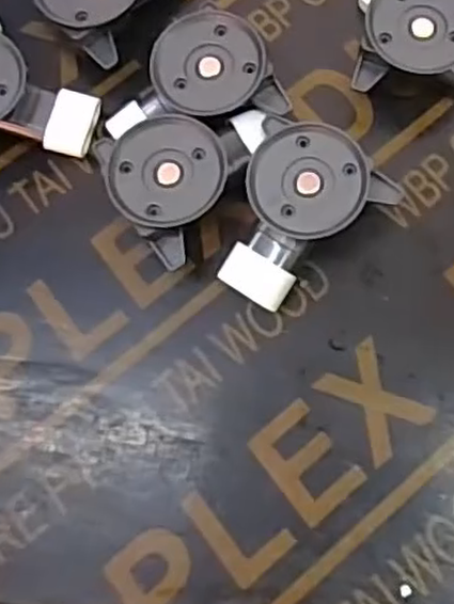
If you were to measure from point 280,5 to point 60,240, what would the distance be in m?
0.135

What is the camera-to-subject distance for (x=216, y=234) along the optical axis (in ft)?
0.966

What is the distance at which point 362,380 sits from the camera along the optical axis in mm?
275

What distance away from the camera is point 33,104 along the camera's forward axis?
0.986 ft

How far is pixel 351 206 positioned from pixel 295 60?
82mm

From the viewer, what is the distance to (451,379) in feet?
0.890

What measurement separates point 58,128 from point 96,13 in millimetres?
48

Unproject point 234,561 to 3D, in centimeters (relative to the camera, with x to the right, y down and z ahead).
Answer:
(0.3, 8.6, 26.8)

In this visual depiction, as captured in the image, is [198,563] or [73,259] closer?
[198,563]

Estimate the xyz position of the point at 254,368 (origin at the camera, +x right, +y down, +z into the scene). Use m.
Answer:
(0.011, 0.024, 0.282)

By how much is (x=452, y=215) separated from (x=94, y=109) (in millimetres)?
147

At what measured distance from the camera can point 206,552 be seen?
10.64 inches

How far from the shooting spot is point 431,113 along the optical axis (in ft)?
0.962

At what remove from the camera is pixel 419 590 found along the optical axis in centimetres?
25.9

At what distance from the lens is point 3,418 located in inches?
11.35

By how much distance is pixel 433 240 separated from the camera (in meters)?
0.283

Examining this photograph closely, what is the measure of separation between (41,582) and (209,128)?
167mm

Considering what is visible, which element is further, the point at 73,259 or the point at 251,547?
the point at 73,259

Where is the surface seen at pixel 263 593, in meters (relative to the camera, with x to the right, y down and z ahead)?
(0.013, 0.096, 0.265)

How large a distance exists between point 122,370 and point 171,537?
60 mm
